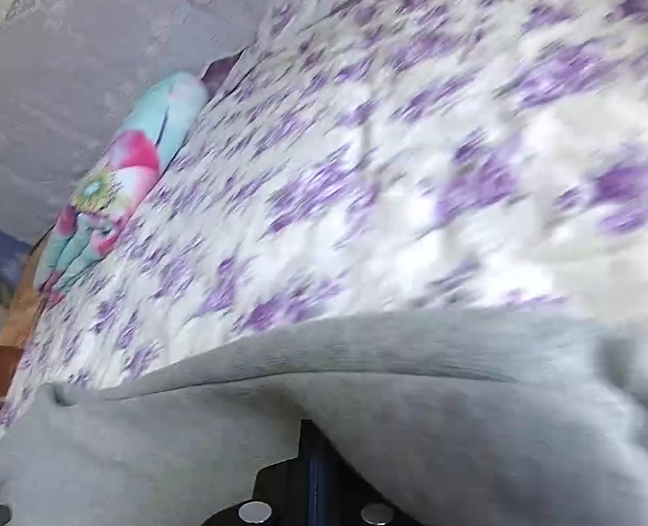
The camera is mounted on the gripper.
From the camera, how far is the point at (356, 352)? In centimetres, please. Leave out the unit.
11.0
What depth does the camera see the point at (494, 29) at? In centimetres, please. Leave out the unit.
24.2
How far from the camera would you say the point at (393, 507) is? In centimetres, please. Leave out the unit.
7.4
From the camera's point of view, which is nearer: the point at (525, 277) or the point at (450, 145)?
point at (525, 277)
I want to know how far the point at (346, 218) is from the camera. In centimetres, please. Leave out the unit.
20.6
